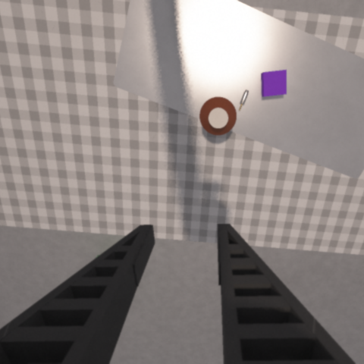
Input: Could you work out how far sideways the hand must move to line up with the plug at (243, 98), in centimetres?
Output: Right: 7.4 cm.
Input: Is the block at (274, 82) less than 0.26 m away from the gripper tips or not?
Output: No.
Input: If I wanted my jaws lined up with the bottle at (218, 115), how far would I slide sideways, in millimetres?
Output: Right: 19 mm.
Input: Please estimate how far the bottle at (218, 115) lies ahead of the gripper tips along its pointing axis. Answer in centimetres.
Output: 27.9 cm.
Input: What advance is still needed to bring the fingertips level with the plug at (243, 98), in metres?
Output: 0.407 m.
